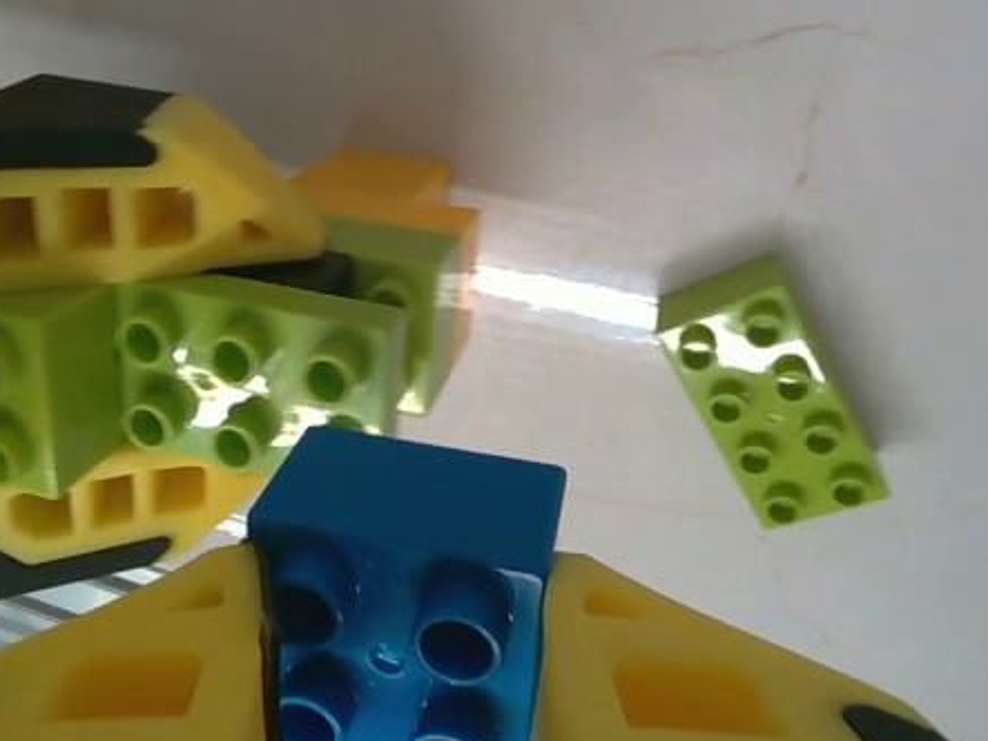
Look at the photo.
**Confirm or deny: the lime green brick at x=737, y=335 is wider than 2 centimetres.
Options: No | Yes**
Yes

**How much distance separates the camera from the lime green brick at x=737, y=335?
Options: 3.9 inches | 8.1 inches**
8.1 inches

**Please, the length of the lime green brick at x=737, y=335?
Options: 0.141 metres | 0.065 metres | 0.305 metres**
0.065 metres

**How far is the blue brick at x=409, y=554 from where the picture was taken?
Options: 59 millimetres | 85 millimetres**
85 millimetres

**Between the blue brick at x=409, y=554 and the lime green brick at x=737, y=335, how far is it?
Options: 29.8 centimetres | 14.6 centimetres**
14.6 centimetres

